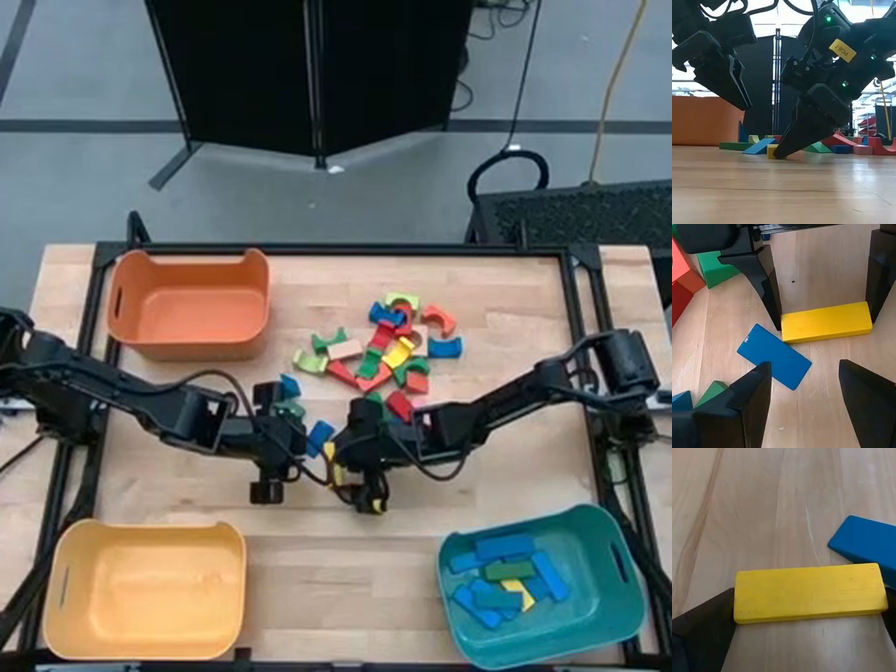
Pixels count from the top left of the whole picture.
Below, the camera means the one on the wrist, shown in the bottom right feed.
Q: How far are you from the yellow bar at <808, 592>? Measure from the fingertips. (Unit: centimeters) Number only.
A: 1.3
